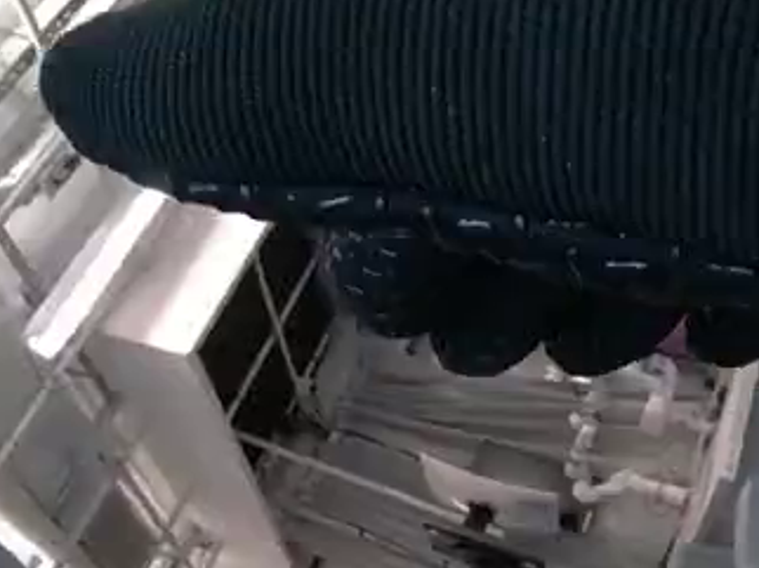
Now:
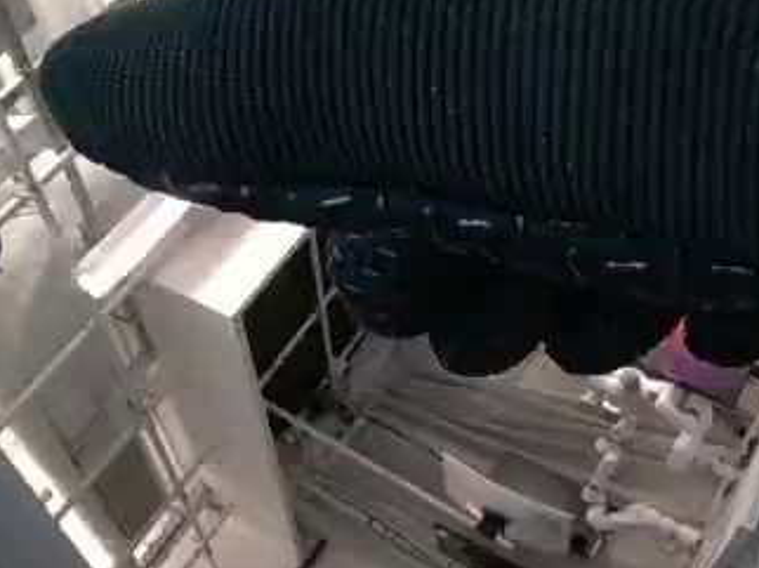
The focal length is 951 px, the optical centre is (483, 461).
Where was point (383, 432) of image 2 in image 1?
[358, 442]
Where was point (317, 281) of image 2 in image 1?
[269, 309]
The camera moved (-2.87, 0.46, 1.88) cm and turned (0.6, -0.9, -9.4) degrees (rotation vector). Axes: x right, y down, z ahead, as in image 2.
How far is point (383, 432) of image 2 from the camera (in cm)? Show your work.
Match in image 1: (358, 442)
Lens distortion: small
With the camera's turn undone = (358, 442) rotated by (-0.6, 0.9, 9.4) degrees = (377, 433)
Parallax in x = 377 - 383 = -6 px, too small to triangulate
Depth by eye ~ 527.1 cm
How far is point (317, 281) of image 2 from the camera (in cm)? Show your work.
Match in image 1: (269, 309)
Lens distortion: small
With the camera's turn undone = (269, 309) rotated by (-0.6, 0.9, 9.4) degrees = (312, 288)
Parallax in y = 288 - 281 = 7 px, too small to triangulate
Depth by eye ~ 456.4 cm
